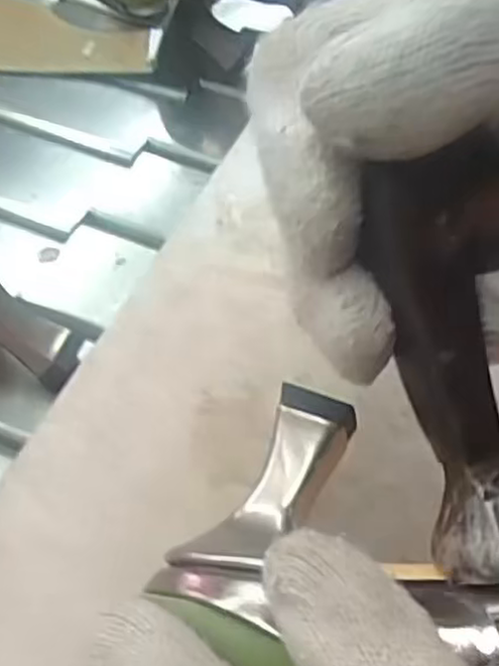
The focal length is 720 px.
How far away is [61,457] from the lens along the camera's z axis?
0.24 metres

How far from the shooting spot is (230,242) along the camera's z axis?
297 mm

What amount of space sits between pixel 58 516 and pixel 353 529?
3.65 inches

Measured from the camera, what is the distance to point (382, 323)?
15.3cm

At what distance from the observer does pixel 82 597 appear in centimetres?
20.9

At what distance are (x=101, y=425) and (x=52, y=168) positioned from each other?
20.8cm

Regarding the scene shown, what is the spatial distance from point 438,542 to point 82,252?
0.26 meters

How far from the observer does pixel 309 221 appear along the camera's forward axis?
0.15 metres

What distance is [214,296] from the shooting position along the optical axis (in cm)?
27.9

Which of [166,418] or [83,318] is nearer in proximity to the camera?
[166,418]

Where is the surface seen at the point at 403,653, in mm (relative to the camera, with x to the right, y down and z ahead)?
(29, 60, 129)

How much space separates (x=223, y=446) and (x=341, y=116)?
0.13 m

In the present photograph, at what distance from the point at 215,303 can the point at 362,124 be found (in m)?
0.14

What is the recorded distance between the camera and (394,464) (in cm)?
23.8

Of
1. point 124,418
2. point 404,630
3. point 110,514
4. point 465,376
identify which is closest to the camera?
point 404,630

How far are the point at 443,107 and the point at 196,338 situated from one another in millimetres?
145

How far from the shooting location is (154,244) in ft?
1.23

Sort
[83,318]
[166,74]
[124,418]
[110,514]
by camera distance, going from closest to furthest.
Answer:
[110,514] → [124,418] → [83,318] → [166,74]

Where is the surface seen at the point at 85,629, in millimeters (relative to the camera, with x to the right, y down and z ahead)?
(-47, 86, 204)

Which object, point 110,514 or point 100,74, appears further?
point 100,74

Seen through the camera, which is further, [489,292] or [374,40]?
[489,292]

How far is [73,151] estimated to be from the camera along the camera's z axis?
0.42m

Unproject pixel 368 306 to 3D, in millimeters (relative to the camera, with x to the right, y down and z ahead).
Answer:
(25, -5, 153)
